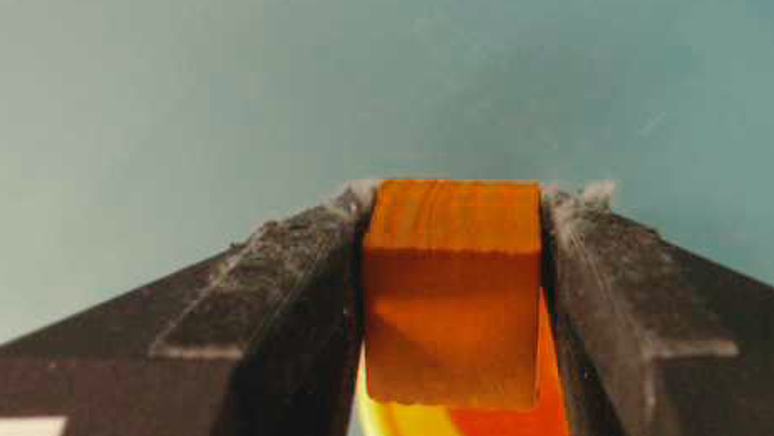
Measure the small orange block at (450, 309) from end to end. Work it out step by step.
Physical size ≈ 2.9 cm
Opposite edges: (447, 405), (454, 182)
Size in pixels = √((454 - 447)² + (405 - 182)²) = 223 px
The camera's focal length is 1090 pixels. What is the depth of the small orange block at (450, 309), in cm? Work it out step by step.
Distance from the camera = focal length · physical size / size in pixels = 1090 · 2.9 / 223 = 14.2 cm
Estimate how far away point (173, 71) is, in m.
0.31
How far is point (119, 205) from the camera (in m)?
0.30
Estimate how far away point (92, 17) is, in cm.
31.6
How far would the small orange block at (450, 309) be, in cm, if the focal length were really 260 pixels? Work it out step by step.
Distance from the camera = focal length · physical size / size in pixels = 260 · 2.9 / 223 = 3.4 cm
